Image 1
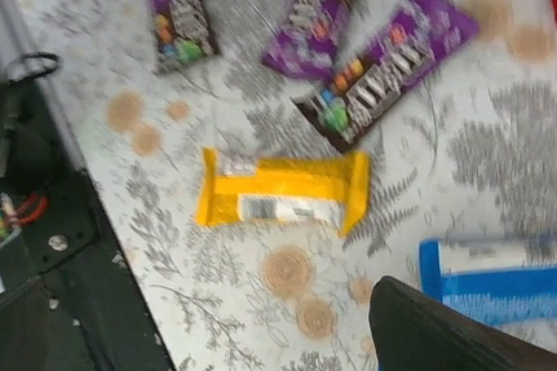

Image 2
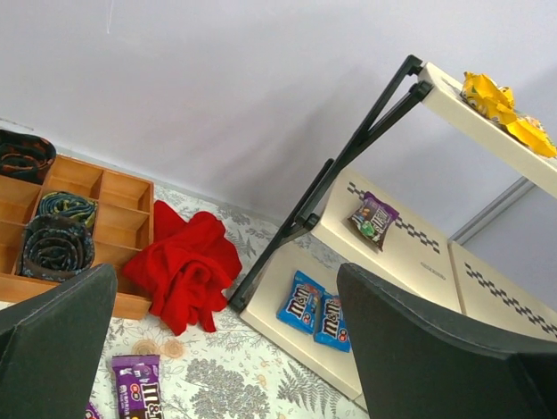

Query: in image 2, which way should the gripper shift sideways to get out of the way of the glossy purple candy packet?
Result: right
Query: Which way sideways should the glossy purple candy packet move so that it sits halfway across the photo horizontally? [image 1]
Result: left
